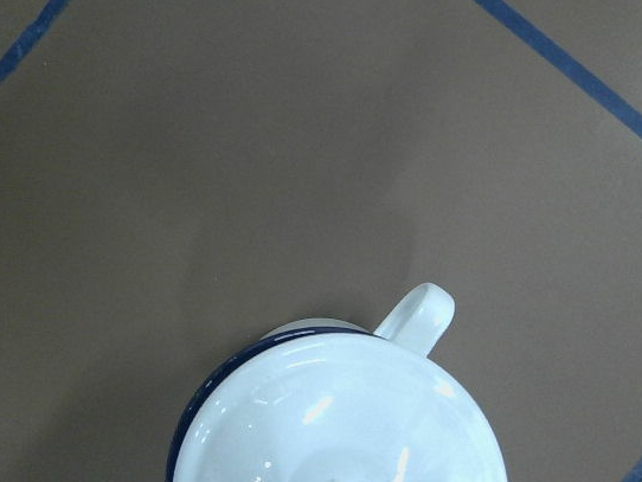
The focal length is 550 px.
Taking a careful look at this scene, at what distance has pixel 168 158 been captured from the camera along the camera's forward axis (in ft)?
0.962

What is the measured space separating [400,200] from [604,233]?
10.8cm

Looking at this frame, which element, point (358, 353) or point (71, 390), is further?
point (71, 390)

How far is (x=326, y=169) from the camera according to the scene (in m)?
0.294

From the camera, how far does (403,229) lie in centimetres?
29.3

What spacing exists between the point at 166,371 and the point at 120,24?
7.39 inches

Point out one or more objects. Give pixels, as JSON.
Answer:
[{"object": "white knobbed lid", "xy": [336, 434]}]

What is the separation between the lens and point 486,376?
0.290 meters

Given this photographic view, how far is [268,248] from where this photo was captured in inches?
11.50

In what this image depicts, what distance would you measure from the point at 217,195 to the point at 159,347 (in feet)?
0.284

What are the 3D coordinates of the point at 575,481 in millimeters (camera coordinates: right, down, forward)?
(134, 127, 288)

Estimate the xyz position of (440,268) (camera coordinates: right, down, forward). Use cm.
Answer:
(6.3, 1.4, 29.2)

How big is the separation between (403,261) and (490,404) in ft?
0.290

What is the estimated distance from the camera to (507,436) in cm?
28.9

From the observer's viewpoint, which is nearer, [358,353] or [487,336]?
[358,353]

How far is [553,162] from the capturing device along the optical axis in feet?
0.964

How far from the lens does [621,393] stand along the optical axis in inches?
11.42
